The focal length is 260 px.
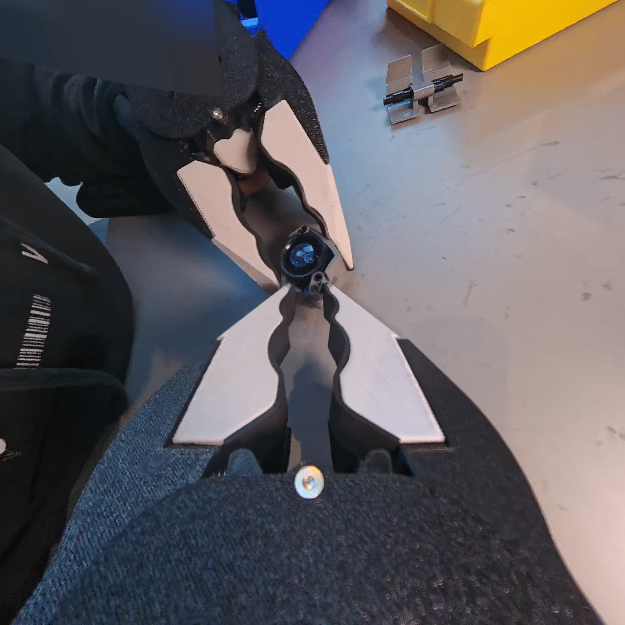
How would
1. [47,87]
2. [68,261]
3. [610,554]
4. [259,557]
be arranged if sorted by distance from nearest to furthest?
[259,557] < [610,554] < [68,261] < [47,87]

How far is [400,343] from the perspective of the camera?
9.3cm

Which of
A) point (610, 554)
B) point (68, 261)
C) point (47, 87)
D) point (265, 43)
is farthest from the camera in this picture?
point (47, 87)

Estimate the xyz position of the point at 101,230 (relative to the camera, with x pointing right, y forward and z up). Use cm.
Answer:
(-25.3, 31.5, 9.8)

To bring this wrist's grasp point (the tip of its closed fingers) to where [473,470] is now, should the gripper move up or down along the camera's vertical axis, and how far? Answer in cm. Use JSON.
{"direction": "down", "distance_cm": 4.9}

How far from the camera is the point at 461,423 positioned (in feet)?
0.22

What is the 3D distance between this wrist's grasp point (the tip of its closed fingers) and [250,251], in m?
0.04

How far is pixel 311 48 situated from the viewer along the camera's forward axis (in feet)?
1.06

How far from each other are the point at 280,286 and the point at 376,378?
0.343ft

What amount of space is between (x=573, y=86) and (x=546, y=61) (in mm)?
37

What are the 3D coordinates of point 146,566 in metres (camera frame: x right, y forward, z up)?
(-0.026, 0.041, -0.040)

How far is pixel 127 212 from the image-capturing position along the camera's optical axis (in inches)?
11.50

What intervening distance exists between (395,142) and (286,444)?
0.25 metres

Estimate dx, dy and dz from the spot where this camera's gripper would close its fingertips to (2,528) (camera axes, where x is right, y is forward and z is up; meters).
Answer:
(-0.183, 0.002, -0.142)

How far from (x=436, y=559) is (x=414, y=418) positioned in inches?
1.16

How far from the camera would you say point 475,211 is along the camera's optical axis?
0.586 feet

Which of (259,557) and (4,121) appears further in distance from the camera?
(4,121)

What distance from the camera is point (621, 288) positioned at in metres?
0.14

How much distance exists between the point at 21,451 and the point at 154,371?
81 millimetres

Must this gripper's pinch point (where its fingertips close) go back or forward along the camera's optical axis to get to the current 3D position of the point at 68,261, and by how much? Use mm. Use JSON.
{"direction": "forward", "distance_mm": 51}

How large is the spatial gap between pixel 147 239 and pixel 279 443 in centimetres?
24.7

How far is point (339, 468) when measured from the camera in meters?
0.14

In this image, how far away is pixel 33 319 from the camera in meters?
0.17

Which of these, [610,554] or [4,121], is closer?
[610,554]

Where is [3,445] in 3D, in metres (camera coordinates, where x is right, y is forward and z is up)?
(-0.178, 0.151, -0.077)

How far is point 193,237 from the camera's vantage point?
254 millimetres

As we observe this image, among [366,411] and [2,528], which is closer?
[366,411]
